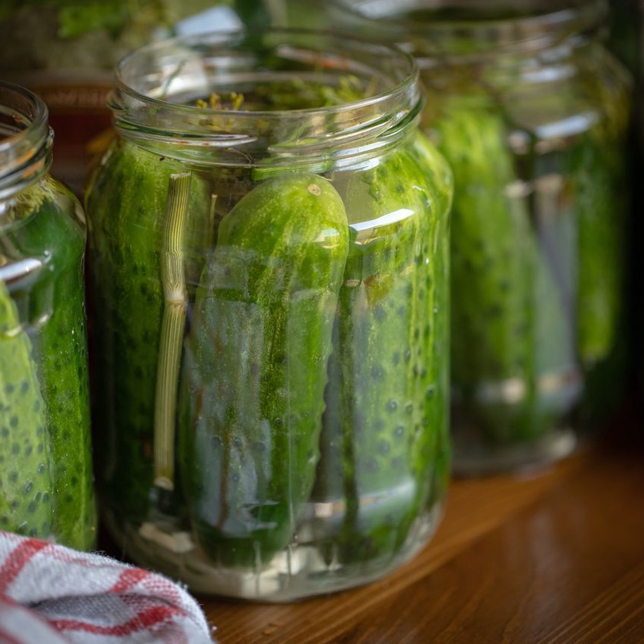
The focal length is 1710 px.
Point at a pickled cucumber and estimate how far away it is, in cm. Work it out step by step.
Location: (386, 358)
Opposite edges: (374, 556), (403, 147)
Apparent size = √((403 − 374)² + (556 − 147)²) = 410 px
True size ≈ 11.0 cm
Distance = focal length × true size / apparent size = 1710 × 11.0 / 410 = 45.9 cm
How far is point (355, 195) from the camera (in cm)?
44.2
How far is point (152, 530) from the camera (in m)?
0.47
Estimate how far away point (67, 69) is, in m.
0.51
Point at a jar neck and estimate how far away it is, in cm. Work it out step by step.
Location: (275, 93)
Opposite edges: (112, 99), (420, 99)
Apparent size = 420 − 112 = 308 px
True size ≈ 8.5 cm
Distance = focal length × true size / apparent size = 1710 × 8.5 / 308 = 47.2 cm
